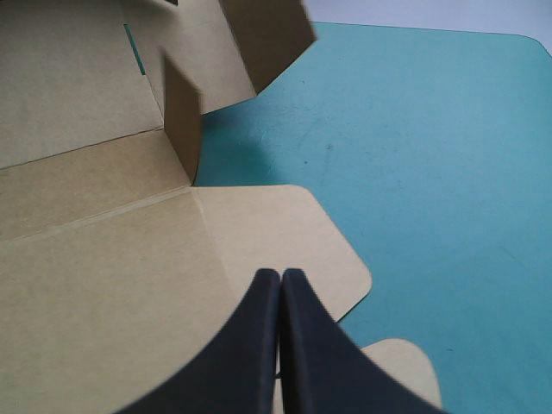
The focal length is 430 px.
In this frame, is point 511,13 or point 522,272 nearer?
point 522,272

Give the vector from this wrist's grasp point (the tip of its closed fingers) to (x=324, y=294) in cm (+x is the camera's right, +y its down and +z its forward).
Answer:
(3.5, 4.5, 18.4)

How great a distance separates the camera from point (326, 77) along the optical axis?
0.556 m

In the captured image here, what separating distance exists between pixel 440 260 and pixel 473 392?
0.101 meters

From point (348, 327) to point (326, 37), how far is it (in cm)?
49.3

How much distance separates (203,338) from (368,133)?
0.284 m

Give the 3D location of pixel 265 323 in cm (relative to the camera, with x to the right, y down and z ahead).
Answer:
(-0.2, 2.8, 8.8)

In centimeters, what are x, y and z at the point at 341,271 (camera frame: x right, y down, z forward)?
(5.1, 6.4, 32.3)

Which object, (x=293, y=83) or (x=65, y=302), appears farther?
(x=293, y=83)

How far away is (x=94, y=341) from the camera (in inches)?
10.88

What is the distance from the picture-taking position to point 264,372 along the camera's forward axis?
0.071 metres

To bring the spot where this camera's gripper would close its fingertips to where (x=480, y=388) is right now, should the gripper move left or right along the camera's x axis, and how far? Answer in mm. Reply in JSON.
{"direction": "right", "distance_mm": 123}

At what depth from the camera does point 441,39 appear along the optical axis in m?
0.666

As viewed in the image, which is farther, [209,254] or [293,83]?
[293,83]

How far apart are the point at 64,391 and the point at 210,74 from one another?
11.96 inches

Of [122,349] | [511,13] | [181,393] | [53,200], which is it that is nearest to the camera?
[181,393]

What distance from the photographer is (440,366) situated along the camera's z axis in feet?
0.887

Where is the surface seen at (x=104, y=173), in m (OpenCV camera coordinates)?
(-0.155, -0.012, 0.391)

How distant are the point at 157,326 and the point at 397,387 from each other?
0.246m

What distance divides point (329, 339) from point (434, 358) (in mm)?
226

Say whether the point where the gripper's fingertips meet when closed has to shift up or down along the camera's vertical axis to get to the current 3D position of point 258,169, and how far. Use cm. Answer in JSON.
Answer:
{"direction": "up", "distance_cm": 4.9}

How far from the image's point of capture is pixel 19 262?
320mm

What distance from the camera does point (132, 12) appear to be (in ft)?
1.434

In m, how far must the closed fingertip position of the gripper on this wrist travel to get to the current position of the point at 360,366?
0.051

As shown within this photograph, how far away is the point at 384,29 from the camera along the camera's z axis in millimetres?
689

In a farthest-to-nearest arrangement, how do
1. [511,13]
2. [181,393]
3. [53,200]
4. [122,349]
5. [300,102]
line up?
[511,13]
[300,102]
[53,200]
[122,349]
[181,393]

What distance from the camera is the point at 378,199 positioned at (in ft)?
1.259
